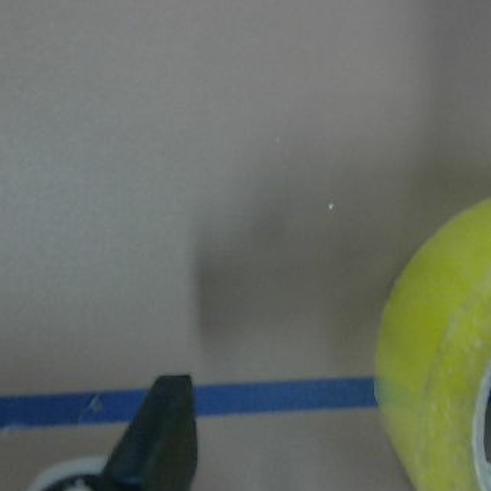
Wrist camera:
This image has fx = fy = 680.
1. Quick sanity check: is the tape at (456, 316) closer than 1 centimetre to the end effector tips? (Y/N)
N.
